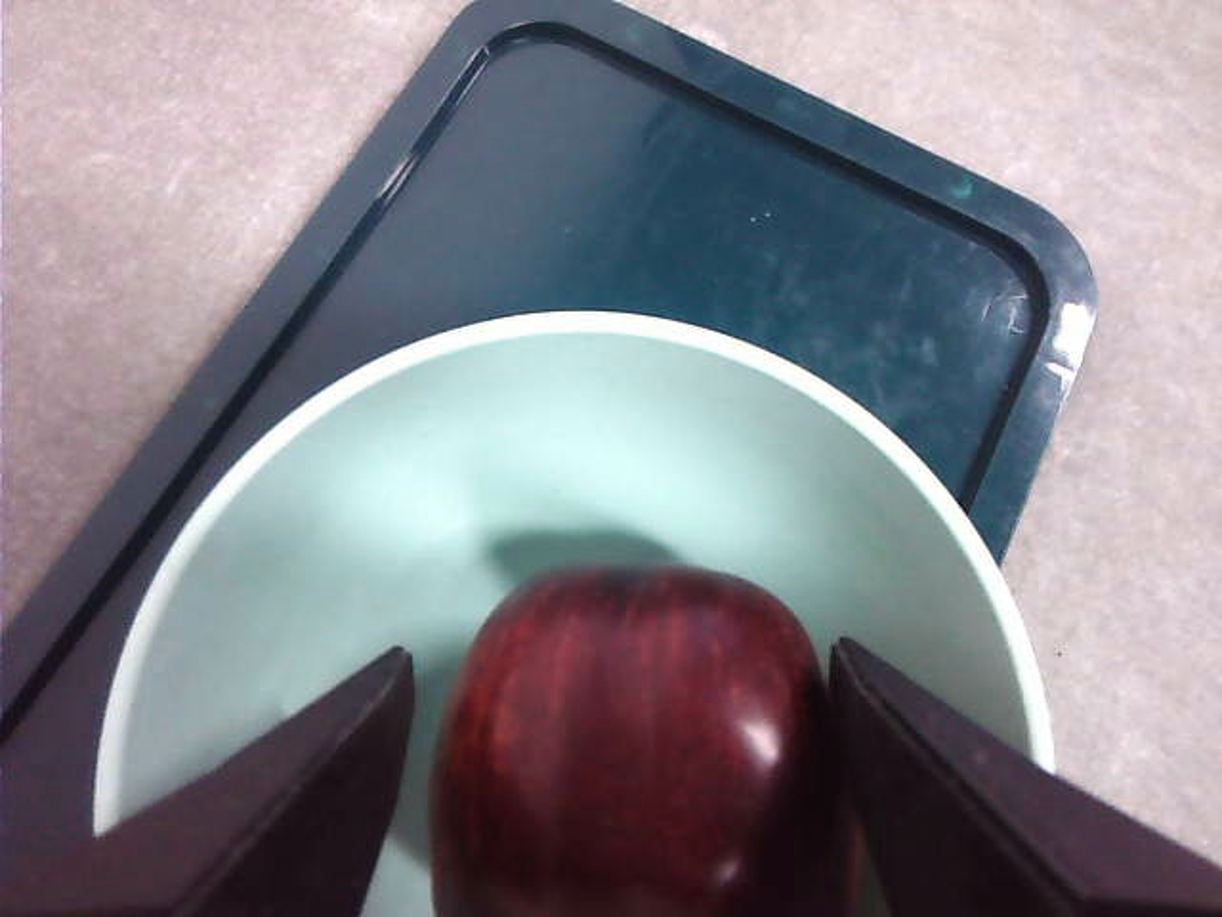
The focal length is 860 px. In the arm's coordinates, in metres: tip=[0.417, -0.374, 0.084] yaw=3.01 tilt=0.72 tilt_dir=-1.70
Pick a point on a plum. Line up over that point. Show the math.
Plum: at (638, 736)
Where the gripper would land: (632, 668)
Error right in the picture ~ 0.000 m
Error up in the picture ~ -0.010 m
Picture right, in the arm's axes = (cos(yaw), sin(yaw)) = (cos(3.01), sin(3.01)) = (-0.991, 0.131)
Picture up, in the arm's axes = (-sin(yaw), cos(yaw)) = (-0.131, -0.991)
Move = error right * picture right + error up * picture up = 0.000 * (-0.991, 0.131) + (-0.010) * (-0.131, -0.991) = (0.001, 0.010) m
New position = tip + move = (0.417, -0.374) + (0.001, 0.010) = (0.418, -0.364) m
Distance to move = sqrt(0.001**2 + 0.010**2) = 0.010 m
Lined up to begin with (within 0.02 m)? 0.010 < 0.02, so yes
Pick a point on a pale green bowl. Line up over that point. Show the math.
Pale green bowl: at (575, 440)
Where the gripper would land: (632, 668)
Error right in the picture ~ -0.010 m
Error up in the picture ~ 0.044 m
Picture right, in the arm's axes = (cos(yaw), sin(yaw)) = (cos(3.01), sin(3.01)) = (-0.991, 0.131)
Picture up, in the arm's axes = (-sin(yaw), cos(yaw)) = (-0.131, -0.991)
Move = error right * picture right + error up * picture up = -0.010 * (-0.991, 0.131) + 0.044 * (-0.131, -0.991) = (0.004, -0.045) m
New position = tip + move = (0.417, -0.374) + (0.004, -0.045) = (0.421, -0.419) m
Distance to move = sqrt(0.004**2 + (-0.045)**2) = 0.045 m
Lined up to begin with (within 0.02 m)? 0.045 >= 0.02, so no
